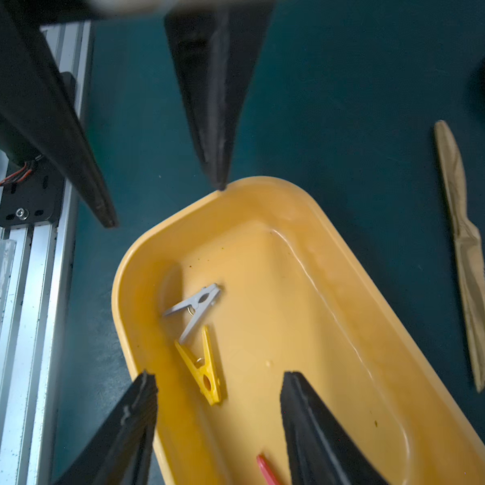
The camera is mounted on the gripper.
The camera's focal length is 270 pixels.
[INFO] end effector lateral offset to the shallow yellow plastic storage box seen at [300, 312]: 75 millimetres right
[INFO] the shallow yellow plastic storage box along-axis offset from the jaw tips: 126 millimetres
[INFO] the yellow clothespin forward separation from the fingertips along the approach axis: 95 millimetres
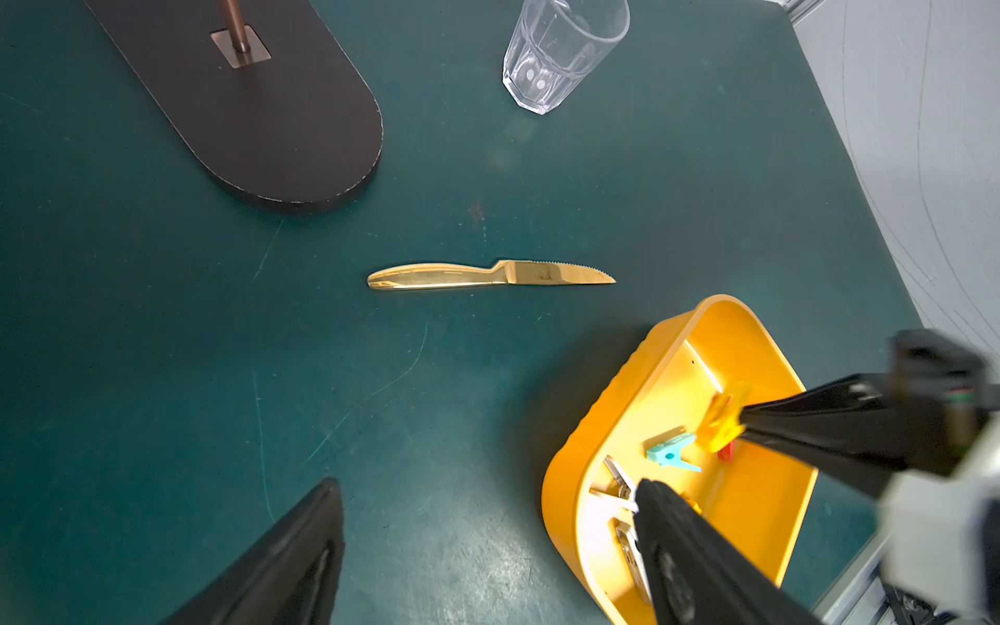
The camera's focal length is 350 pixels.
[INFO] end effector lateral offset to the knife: 14 millimetres right
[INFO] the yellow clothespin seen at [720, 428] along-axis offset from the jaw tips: 170 millimetres
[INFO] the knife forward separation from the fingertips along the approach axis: 206 millimetres
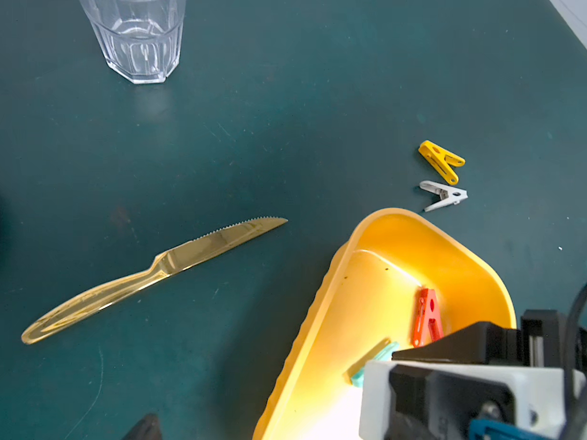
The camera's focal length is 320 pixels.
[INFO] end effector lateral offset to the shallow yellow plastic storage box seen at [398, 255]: 112 millimetres right
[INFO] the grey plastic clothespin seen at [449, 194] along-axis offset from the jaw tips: 278 millimetres
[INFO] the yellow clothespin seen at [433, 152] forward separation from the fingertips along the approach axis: 300 millimetres
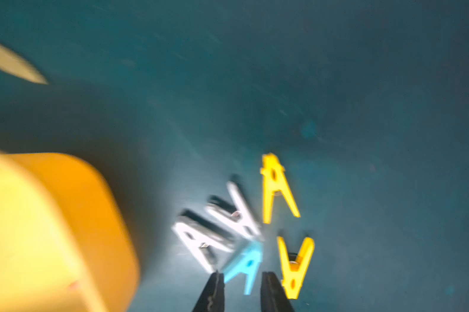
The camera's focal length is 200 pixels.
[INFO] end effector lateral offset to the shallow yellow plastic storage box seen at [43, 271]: 190 millimetres left
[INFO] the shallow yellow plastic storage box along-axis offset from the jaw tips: 69 millimetres
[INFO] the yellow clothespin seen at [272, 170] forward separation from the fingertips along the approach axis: 94 millimetres
